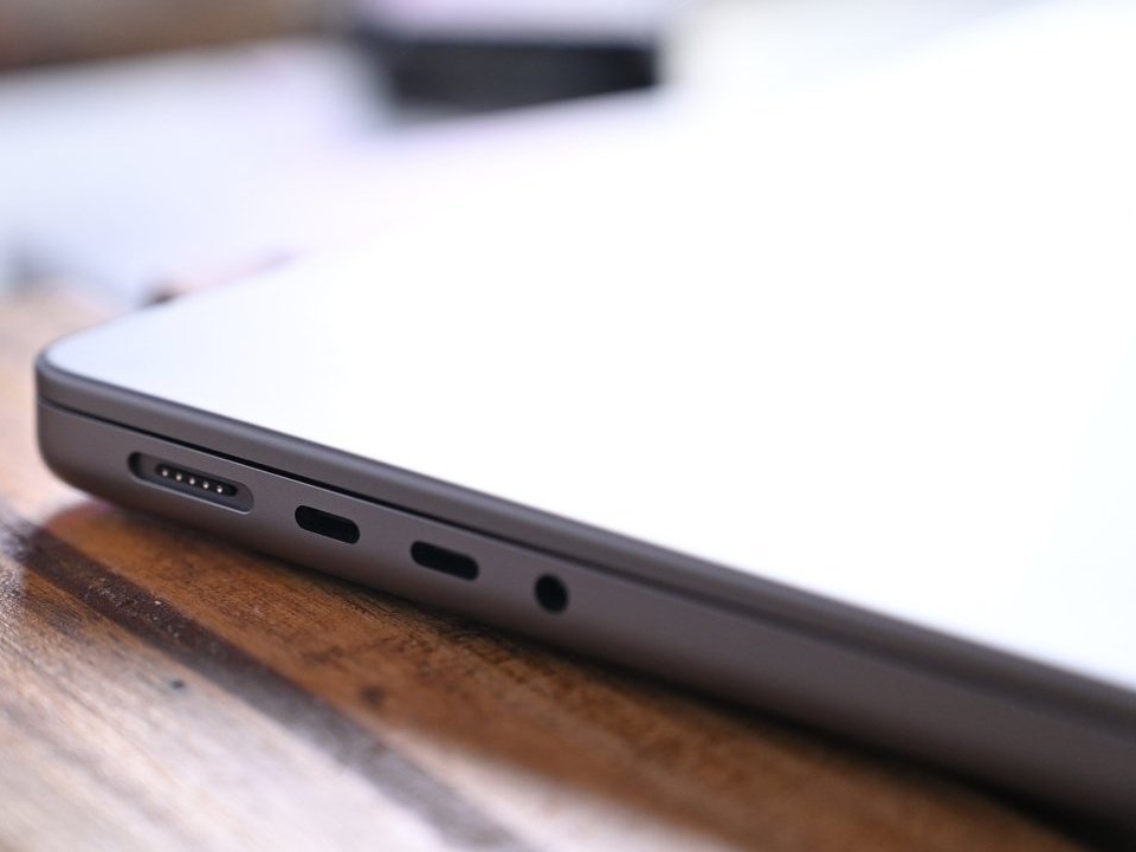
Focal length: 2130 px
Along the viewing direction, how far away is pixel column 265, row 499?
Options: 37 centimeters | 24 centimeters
24 centimeters
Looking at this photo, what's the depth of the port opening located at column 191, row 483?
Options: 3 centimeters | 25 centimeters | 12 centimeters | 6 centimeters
25 centimeters
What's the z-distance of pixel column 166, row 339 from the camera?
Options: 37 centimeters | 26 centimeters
26 centimeters
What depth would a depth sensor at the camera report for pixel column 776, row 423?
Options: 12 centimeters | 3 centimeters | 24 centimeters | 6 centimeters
24 centimeters
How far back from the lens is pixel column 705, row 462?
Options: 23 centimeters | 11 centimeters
23 centimeters
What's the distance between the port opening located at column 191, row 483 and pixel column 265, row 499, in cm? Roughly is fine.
1 centimeter
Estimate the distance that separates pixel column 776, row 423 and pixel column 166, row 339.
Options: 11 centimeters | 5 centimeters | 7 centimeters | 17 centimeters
7 centimeters
